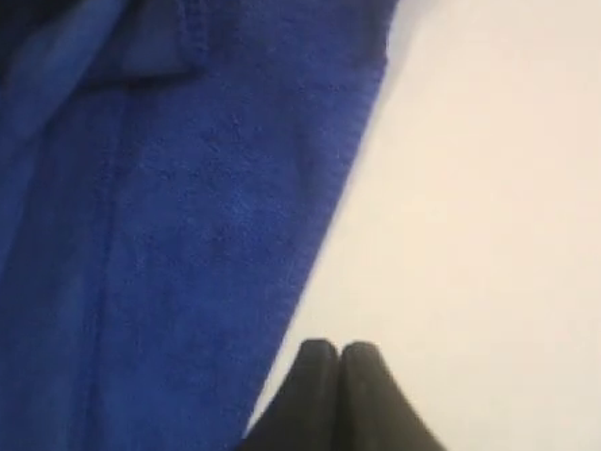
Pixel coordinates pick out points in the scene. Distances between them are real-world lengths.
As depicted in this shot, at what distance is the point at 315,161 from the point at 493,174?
60 mm

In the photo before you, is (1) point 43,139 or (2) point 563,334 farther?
(1) point 43,139

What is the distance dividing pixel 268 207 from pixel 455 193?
0.06 meters

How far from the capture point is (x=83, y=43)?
24.7 centimetres

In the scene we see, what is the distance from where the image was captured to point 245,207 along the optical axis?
233 millimetres

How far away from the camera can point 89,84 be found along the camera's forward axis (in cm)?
25.4

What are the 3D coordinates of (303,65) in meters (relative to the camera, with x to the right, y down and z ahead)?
(0.001, -0.056, 0.234)

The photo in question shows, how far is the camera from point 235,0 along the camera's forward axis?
0.808ft

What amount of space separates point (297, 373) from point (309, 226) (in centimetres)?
12.7

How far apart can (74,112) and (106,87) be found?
1.5 centimetres

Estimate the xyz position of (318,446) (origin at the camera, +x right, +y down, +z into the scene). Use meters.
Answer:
(0.002, 0.027, 0.083)

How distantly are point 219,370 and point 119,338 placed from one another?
39 millimetres

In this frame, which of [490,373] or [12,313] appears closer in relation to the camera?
[490,373]

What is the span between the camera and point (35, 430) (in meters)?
0.24

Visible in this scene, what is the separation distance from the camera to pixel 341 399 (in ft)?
0.31

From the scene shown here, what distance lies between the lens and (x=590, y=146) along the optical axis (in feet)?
0.67

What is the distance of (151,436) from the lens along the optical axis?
0.754ft

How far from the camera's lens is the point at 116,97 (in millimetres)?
254

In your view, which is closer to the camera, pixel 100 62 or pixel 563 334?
pixel 563 334

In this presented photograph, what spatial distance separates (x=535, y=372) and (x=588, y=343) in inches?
0.69

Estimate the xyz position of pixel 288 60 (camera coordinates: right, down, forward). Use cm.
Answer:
(-0.4, -5.9, 23.6)
